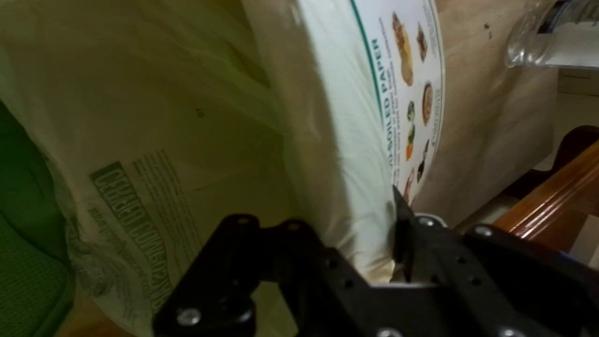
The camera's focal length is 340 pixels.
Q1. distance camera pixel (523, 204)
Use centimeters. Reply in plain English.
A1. The camera is 43.0 centimetres from pixel (523, 204).

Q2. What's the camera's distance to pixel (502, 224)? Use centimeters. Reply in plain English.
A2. The depth is 41.4 centimetres.

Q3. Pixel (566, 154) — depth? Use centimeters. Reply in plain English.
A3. Roughly 56.7 centimetres from the viewpoint.

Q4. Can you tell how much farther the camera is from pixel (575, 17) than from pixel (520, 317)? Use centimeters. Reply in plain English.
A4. 37.3 centimetres.

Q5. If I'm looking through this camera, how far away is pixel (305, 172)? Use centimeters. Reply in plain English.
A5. Pixel (305, 172) sits about 12.5 centimetres away.

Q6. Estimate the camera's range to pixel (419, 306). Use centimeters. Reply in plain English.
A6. Somewhere near 8.8 centimetres.

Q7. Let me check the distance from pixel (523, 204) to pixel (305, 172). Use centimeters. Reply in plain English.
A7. Straight line: 41.3 centimetres.

